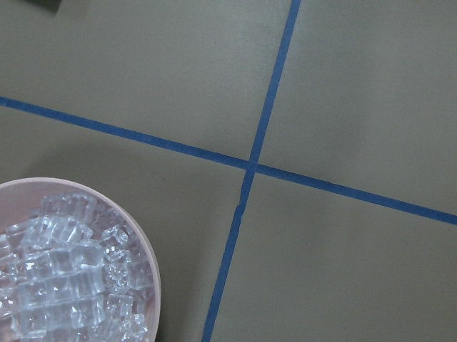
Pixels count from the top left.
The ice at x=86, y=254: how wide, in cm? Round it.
about 3 centimeters
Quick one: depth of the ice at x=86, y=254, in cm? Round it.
about 30 centimeters
